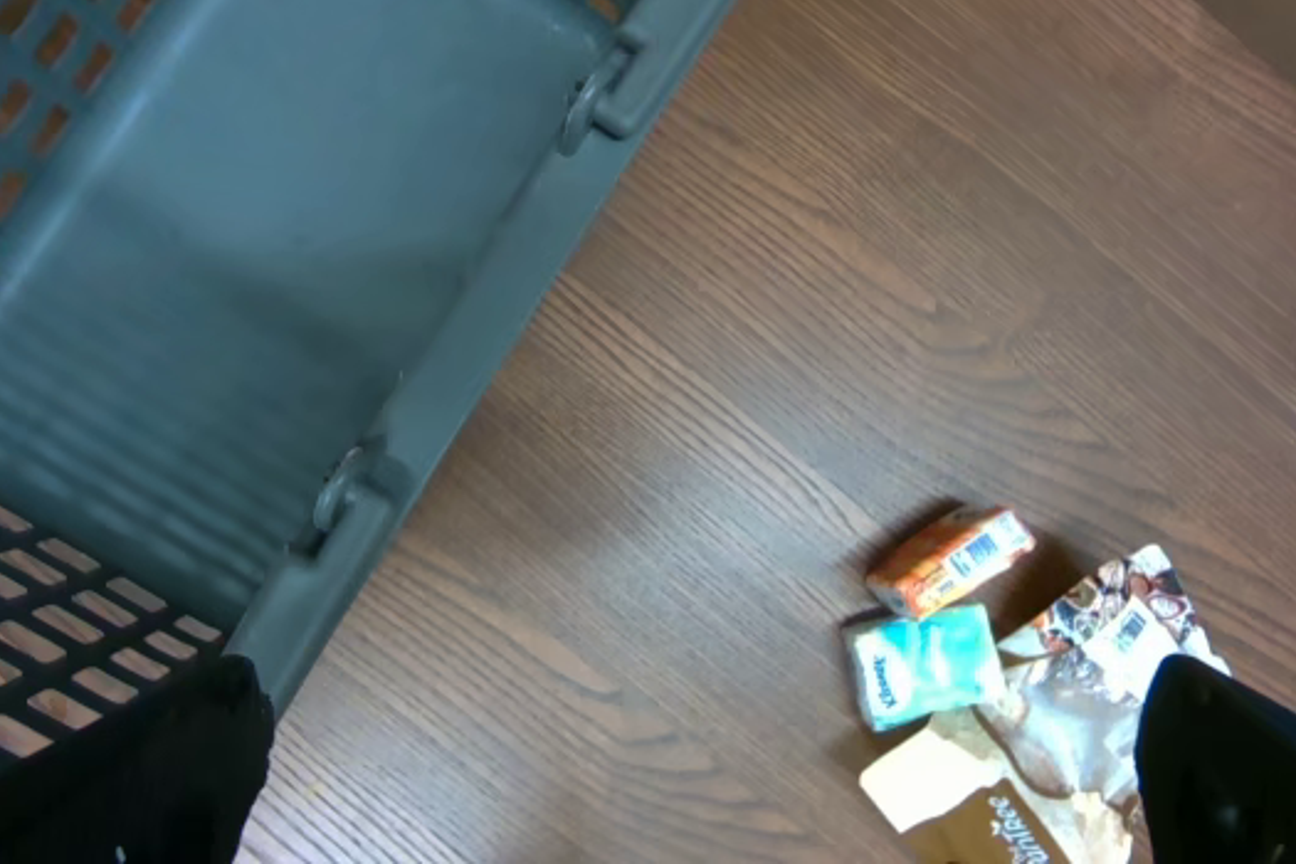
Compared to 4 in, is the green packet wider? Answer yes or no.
no
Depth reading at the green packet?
16.7 in
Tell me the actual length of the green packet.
3.0 in
